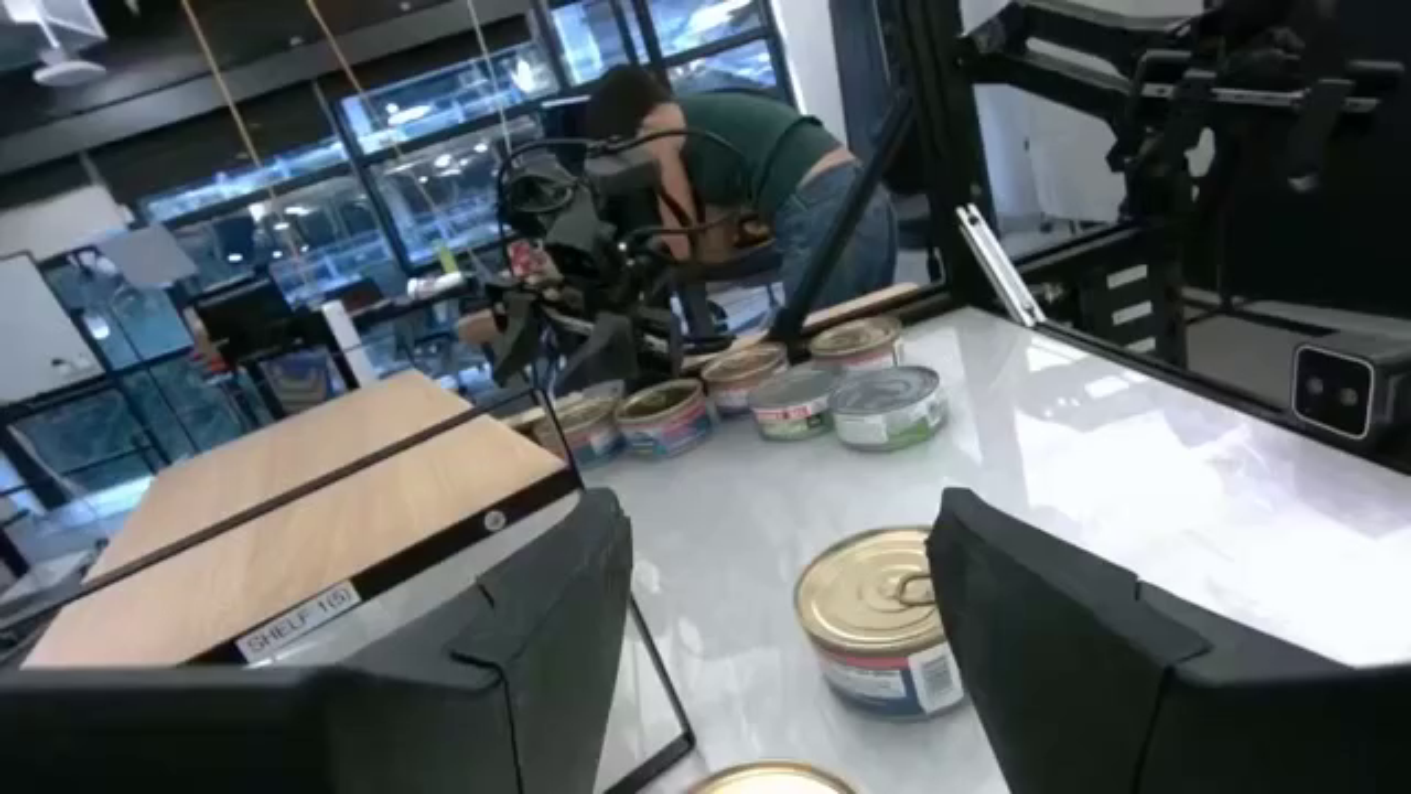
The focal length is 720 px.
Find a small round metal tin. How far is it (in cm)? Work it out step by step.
Position in the image: (664, 415)
Opposite edges: (625, 433), (709, 406)
Apparent size = sqrt((709 - 625)^2 + (433 - 406)^2) = 88 px
Real size ≈ 6.9 cm
Distance from the camera = focal length * real size / apparent size = 720 * 6.9 / 88 = 56.5 cm
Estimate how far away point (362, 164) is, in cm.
332.1
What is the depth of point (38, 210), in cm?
328.7
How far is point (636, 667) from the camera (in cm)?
34.3
